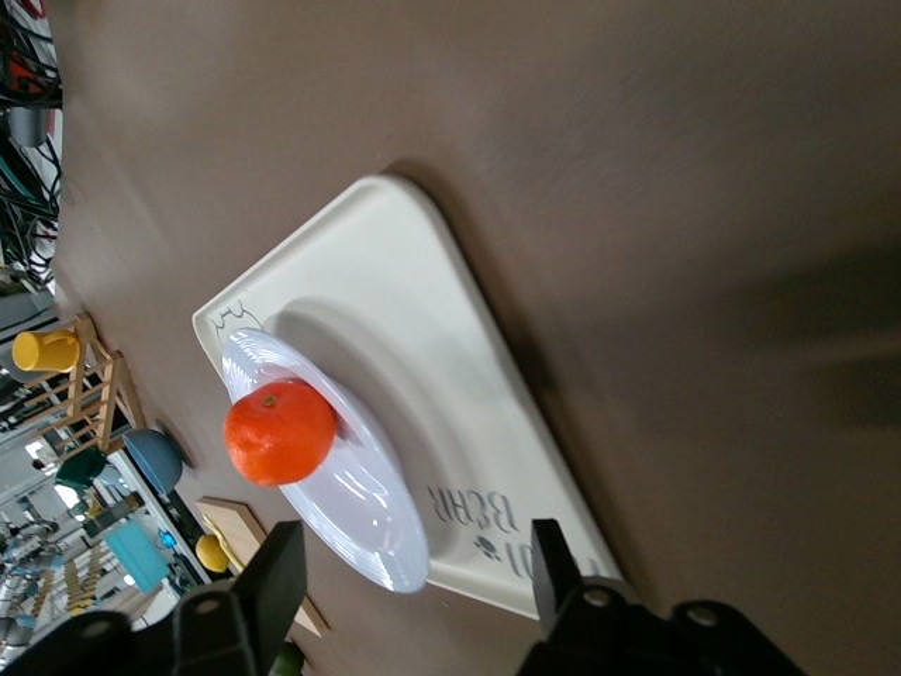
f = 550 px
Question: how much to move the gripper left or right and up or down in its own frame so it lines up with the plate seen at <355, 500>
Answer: 6.6 centimeters to the left, 10.0 centimeters down.

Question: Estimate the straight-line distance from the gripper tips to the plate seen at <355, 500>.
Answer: 28.9 centimeters.

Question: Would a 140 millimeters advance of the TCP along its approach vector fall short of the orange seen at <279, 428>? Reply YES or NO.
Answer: YES.

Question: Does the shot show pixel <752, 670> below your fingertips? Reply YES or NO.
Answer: YES.

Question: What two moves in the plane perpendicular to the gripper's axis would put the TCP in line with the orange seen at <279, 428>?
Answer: 10.2 centimeters to the left, 2.1 centimeters down.

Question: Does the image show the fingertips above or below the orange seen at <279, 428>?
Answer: Below.

